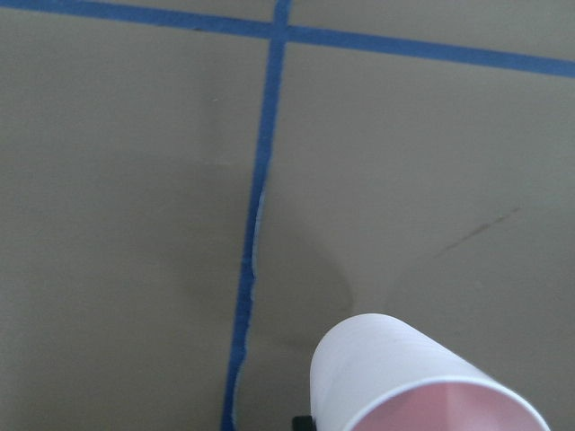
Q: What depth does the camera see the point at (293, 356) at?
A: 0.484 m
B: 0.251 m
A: B
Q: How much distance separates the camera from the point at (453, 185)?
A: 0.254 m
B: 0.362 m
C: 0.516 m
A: A
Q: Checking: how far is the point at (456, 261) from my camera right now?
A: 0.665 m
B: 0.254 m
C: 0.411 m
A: B
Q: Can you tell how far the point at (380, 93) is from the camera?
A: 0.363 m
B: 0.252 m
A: B
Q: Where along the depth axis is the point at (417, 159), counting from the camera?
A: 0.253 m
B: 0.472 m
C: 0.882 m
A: A
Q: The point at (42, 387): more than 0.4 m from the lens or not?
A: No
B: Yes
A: A
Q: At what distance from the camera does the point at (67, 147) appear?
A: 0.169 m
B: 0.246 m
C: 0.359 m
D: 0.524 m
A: B
